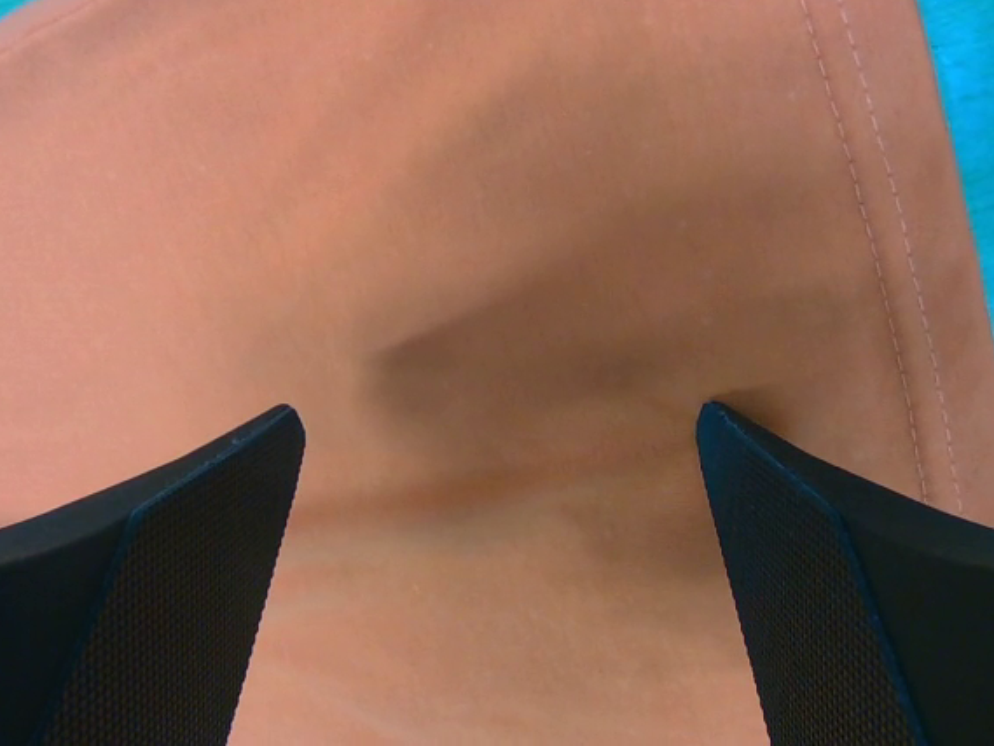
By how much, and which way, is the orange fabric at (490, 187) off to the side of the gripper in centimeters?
left by 0.1 cm
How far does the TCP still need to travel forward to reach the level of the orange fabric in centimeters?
4.0 cm
